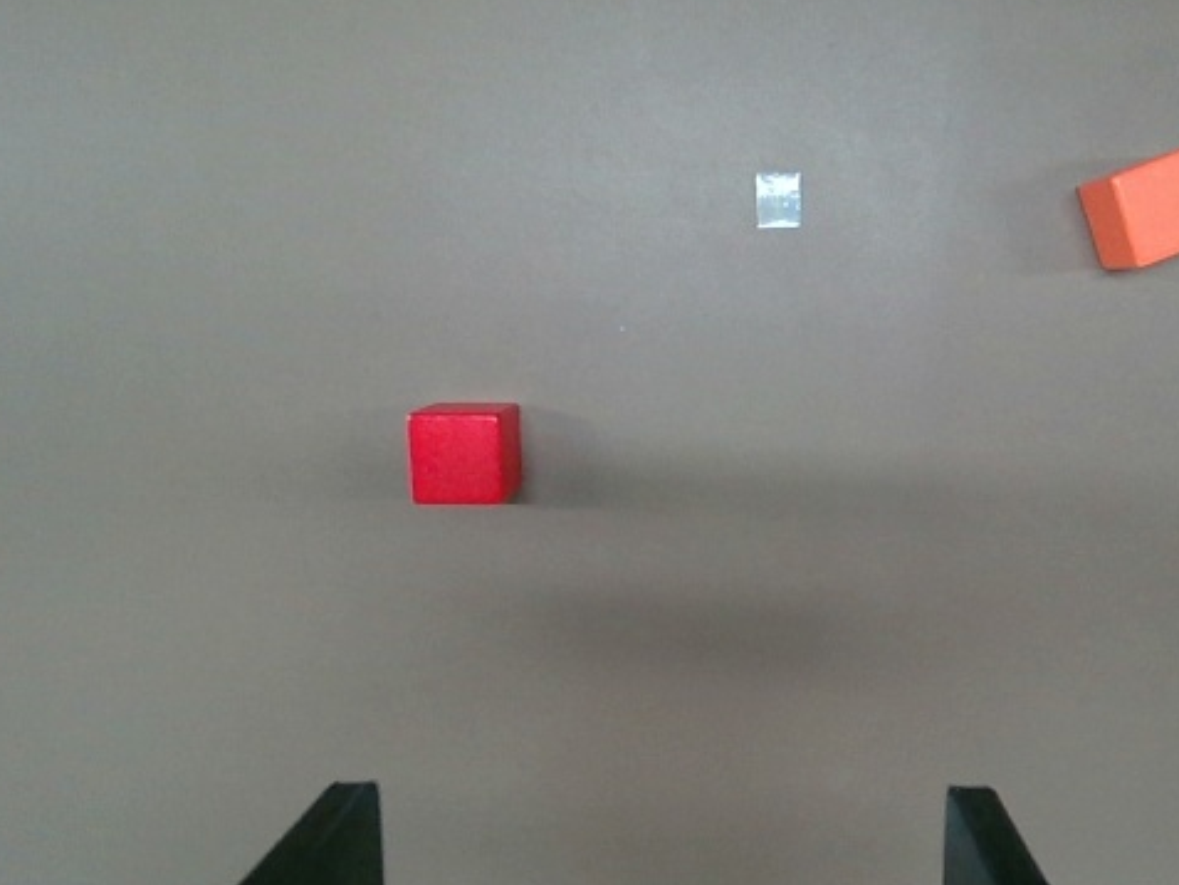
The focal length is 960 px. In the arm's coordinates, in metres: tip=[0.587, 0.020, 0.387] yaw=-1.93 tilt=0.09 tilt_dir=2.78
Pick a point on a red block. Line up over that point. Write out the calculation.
Red block: pixel (463, 446)
Spot straight below the gripper: (709, 429)
Error right in the image ≈ -0.129 m
Error up in the image ≈ 0.002 m
Image right, in the arm's axes = (cos(yaw), sin(yaw)) = (cos(-1.93), sin(-1.93)) = (-0.352, -0.936)
Image up, in the arm's axes = (-sin(yaw), cos(yaw)) = (0.936, -0.352)
Move = error right × image right + error up × image up = -0.129 × (-0.352, -0.936) + 0.002 × (0.936, -0.352) = (0.047, 0.120) m
Target = tip + move = (0.587, 0.020) + (0.047, 0.120) = (0.634, 0.140) m
Length of the move = √(0.047² + 0.120²) = 0.129 m
Lined up already (within 0.02 m)? 0.129 ≥ 0.02, so no
